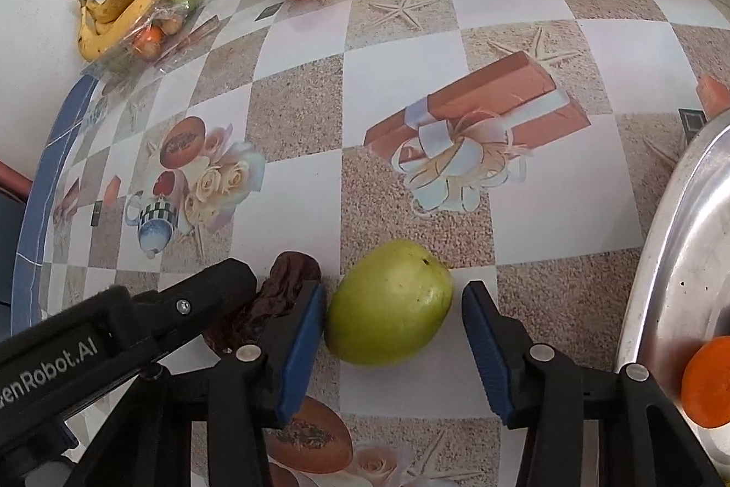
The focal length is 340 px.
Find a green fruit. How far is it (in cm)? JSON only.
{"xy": [391, 302], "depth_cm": 10.4}
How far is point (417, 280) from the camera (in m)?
0.107
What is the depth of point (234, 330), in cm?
12.1
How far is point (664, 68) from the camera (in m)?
0.124
